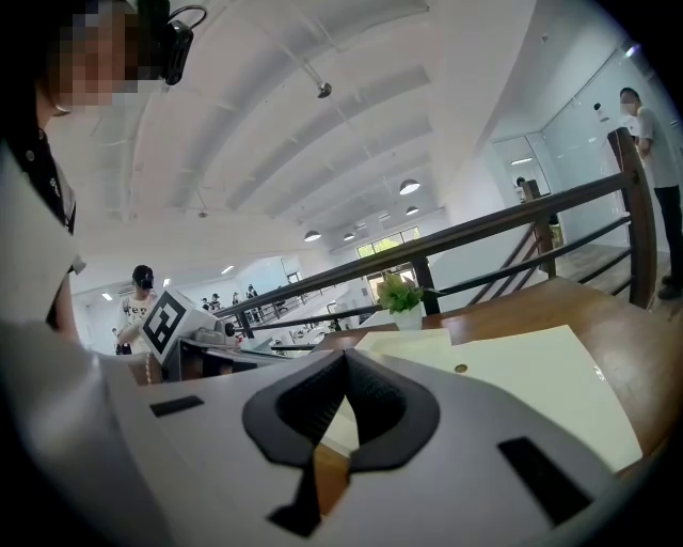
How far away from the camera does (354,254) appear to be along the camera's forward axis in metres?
5.887

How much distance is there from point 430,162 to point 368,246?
135.48 inches

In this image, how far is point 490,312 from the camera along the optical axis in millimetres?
389

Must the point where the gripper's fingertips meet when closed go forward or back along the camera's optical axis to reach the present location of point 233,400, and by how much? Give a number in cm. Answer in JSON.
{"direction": "back", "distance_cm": 6.3}

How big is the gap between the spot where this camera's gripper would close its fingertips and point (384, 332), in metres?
0.387

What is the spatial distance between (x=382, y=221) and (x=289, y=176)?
11.646 feet

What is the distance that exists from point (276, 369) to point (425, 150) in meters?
5.269

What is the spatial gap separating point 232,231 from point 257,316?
269.2 cm

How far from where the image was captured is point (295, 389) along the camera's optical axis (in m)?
0.062

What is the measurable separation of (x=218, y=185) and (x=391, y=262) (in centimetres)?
411.0

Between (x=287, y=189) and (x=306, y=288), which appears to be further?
(x=287, y=189)

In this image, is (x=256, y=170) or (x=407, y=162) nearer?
(x=256, y=170)

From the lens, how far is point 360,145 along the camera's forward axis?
3.147 metres

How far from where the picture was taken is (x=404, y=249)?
59.7 centimetres

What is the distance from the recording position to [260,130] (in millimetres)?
2074

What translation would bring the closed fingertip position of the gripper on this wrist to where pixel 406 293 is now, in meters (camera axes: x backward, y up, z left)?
(-0.363, -0.010, -0.190)

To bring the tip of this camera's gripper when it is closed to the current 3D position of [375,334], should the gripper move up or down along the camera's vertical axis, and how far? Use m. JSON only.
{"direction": "down", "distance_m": 0.132}

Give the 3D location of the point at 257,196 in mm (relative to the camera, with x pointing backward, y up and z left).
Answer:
(-3823, 2059, 2362)

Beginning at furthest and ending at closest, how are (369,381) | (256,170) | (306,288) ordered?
(256,170) → (306,288) → (369,381)

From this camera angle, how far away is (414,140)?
3160mm

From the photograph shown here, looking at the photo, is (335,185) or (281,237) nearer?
(335,185)

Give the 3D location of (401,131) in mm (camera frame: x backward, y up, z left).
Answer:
(-2894, 3201, -1287)

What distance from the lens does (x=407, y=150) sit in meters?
3.442

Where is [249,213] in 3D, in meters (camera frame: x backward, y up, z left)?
(-4.369, 1.812, 2.939)

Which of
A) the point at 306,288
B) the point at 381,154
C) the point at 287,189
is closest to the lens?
the point at 306,288

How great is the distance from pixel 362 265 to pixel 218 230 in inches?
195.80

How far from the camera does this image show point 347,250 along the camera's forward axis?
19.447 ft
